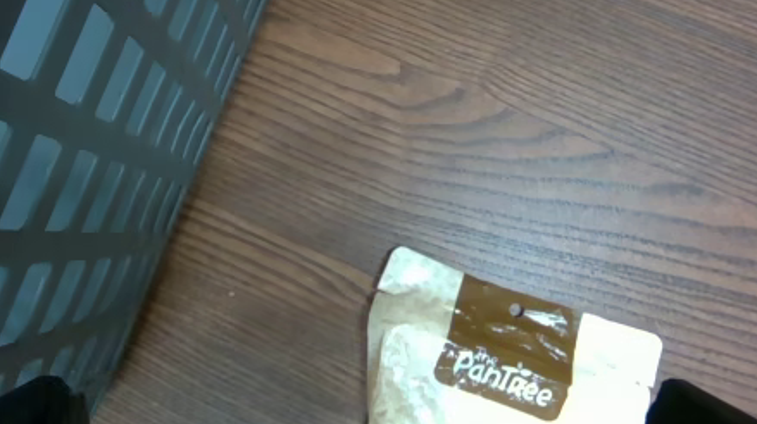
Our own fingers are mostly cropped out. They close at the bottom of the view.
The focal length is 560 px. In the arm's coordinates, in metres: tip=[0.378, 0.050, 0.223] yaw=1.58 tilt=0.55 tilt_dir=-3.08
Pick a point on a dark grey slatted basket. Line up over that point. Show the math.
Dark grey slatted basket: pixel (25, 30)
Going straight down, the gripper lands at: (359, 310)
Error right in the picture ~ -0.071 m
Error up in the picture ~ 0.076 m
Picture right, in the arm's axes = (cos(yaw), sin(yaw)) = (cos(1.58), sin(1.58)) = (-0.009, 1.000)
Picture up, in the arm's axes = (-sin(yaw), cos(yaw)) = (-1.000, -0.009)
Move = error right * picture right + error up * picture up = -0.071 * (-0.009, 1.000) + 0.076 * (-1.000, -0.009) = (-0.075, -0.072) m
Goal = tip + move = (0.378, 0.050) + (-0.075, -0.072) = (0.303, -0.022) m
Length of the move = sqrt((-0.075)**2 + (-0.072)**2) = 0.104 m
Lined up already (within 0.02 m)? 0.104 >= 0.02, so no
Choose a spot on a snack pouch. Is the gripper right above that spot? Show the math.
Snack pouch: pixel (511, 378)
Going straight down, the gripper lands at: (359, 310)
Error right in the picture ~ 0.083 m
Error up in the picture ~ -0.034 m
Picture right, in the arm's axes = (cos(yaw), sin(yaw)) = (cos(1.58), sin(1.58)) = (-0.009, 1.000)
Picture up, in the arm's axes = (-sin(yaw), cos(yaw)) = (-1.000, -0.009)
Move = error right * picture right + error up * picture up = 0.083 * (-0.009, 1.000) + (-0.034) * (-1.000, -0.009) = (0.033, 0.083) m
Goal = tip + move = (0.378, 0.050) + (0.033, 0.083) = (0.411, 0.133) m
Length of the move = sqrt(0.033**2 + 0.083**2) = 0.089 m
Lined up (within 0.02 m)? 0.089 >= 0.02, so no
